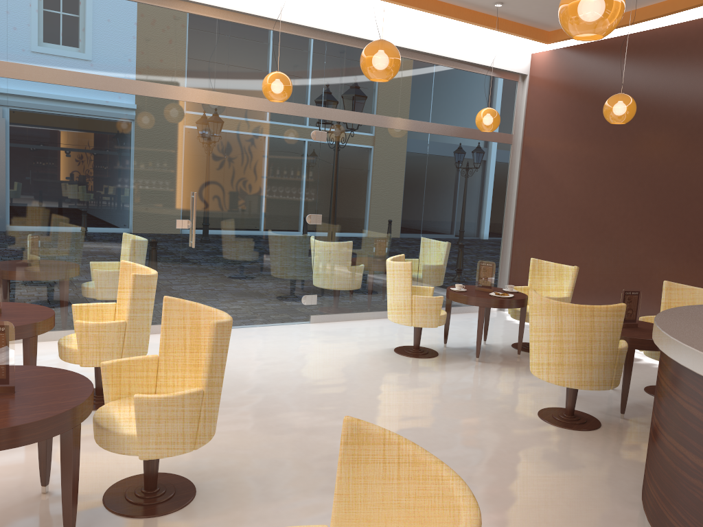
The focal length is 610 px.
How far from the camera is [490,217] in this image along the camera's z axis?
8.93 meters

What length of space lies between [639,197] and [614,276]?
1.02 m

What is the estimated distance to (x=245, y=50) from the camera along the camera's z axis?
6683 mm

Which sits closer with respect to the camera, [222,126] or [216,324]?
[216,324]

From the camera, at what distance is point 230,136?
265 inches

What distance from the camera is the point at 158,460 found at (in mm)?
3248

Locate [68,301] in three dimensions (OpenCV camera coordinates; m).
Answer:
(-2.83, 0.38, 6.11)

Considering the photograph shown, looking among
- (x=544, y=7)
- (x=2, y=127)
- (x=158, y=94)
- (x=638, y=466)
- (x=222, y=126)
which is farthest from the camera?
(x=544, y=7)

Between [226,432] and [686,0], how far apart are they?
6410 mm

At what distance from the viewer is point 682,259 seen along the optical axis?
6825mm

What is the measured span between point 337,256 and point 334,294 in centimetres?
47

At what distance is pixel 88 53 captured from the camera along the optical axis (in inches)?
232

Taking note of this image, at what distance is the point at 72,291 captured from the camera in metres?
6.11

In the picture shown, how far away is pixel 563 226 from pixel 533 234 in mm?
552

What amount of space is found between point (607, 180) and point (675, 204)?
1010mm

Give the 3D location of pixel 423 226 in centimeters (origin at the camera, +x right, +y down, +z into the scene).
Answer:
(98, -51, 831)

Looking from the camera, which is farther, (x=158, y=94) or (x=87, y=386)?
(x=158, y=94)

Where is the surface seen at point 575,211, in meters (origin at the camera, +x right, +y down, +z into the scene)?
(3.00, -0.69, 8.16)

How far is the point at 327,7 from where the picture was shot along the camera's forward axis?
23.1 ft

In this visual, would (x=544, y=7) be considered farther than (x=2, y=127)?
Yes

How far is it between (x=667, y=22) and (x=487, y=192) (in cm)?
301

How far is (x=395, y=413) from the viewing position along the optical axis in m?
4.72

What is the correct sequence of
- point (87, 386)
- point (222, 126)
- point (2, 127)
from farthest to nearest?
1. point (222, 126)
2. point (2, 127)
3. point (87, 386)
